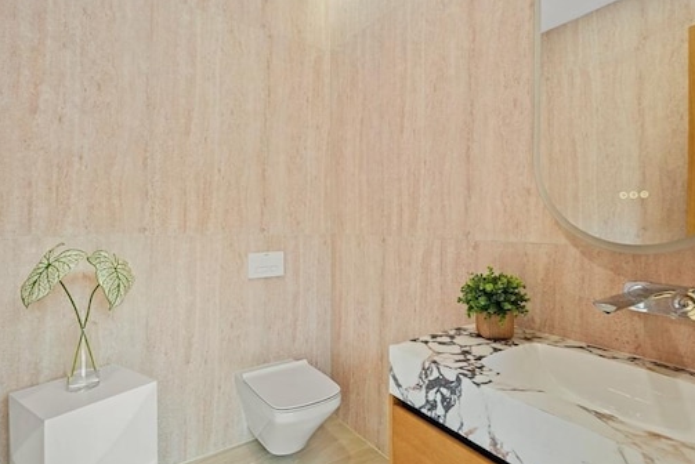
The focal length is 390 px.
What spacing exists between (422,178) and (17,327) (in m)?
1.74

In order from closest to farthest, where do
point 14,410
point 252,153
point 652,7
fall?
1. point 652,7
2. point 14,410
3. point 252,153

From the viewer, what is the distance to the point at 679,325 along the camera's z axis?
922mm

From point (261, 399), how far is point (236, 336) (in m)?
0.46

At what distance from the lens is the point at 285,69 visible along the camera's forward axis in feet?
7.29

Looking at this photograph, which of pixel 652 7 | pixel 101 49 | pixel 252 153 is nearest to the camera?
pixel 652 7

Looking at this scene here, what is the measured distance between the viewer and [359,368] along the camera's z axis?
7.00 feet

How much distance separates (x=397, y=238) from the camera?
185 centimetres

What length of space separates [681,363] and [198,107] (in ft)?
6.91

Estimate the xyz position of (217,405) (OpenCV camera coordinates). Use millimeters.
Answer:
(-667, 898, 2084)

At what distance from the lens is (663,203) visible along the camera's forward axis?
3.04 feet

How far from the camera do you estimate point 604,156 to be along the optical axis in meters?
1.06

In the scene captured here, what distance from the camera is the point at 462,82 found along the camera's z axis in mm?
1498

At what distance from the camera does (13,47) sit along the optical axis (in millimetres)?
1586

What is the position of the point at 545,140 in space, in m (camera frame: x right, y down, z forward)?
(0.63, -0.29, 1.20)

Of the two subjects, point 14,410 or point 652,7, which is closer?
point 652,7

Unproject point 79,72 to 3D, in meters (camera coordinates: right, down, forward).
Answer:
(-1.13, -0.68, 1.71)

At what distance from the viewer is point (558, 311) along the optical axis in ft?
3.86

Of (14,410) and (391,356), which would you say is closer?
(391,356)

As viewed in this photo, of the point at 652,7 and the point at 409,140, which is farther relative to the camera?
the point at 409,140

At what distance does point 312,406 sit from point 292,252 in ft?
2.88

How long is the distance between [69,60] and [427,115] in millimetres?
1520

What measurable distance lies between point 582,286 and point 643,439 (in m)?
0.57
